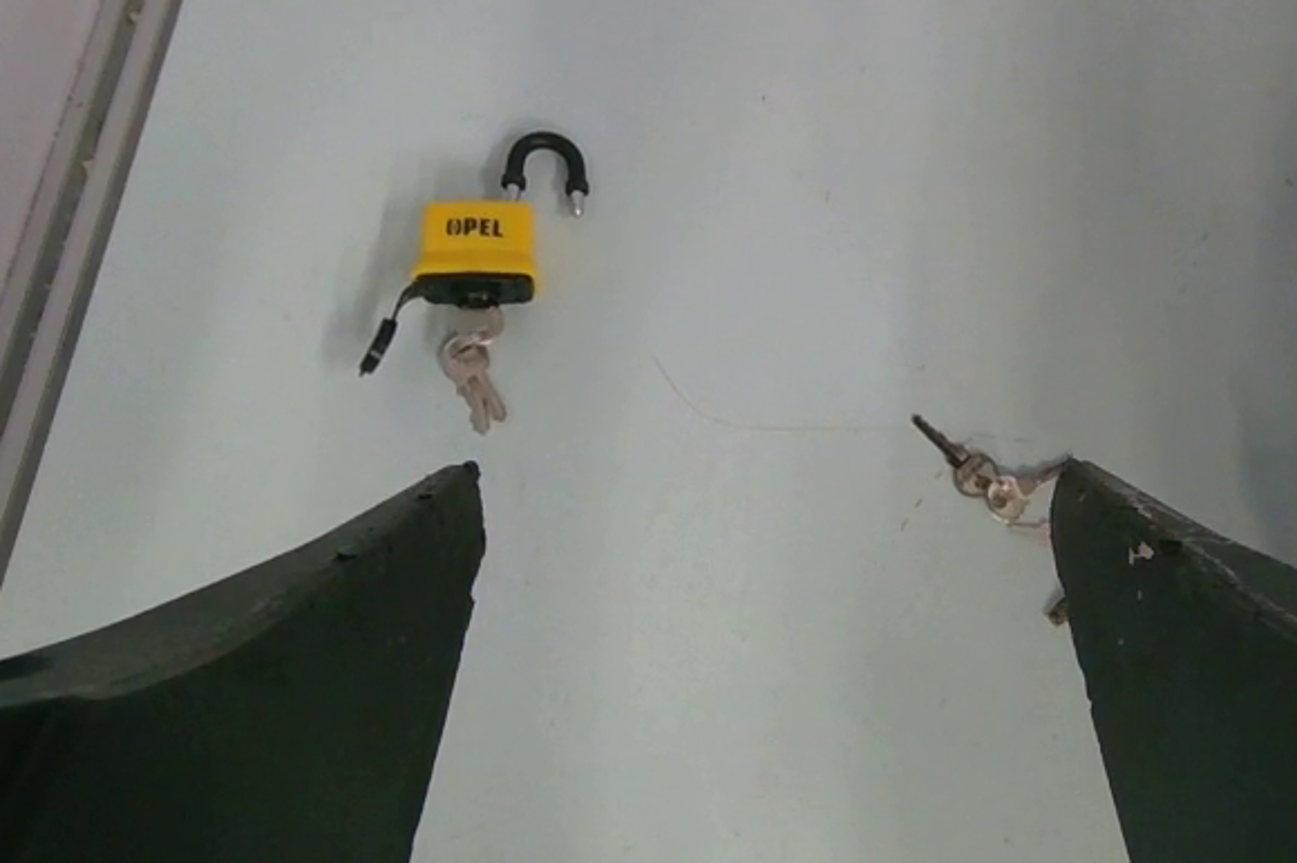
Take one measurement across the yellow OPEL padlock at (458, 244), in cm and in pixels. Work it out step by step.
Physical size: about 5.0 cm
Opposite edges: (429, 203), (501, 305)
Size in the image = sqrt((501 - 429)^2 + (305 - 203)^2) = 125 px
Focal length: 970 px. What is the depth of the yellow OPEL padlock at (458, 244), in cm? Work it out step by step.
Depth = focal length * physical size / size in the image = 970 * 5.0 / 125 = 38.8 cm
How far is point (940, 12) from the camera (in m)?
0.466
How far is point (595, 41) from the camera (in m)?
0.441
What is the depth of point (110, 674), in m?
0.072
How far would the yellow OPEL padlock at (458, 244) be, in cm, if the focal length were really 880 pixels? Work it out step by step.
Depth = focal length * physical size / size in the image = 880 * 5.0 / 125 = 35.2 cm
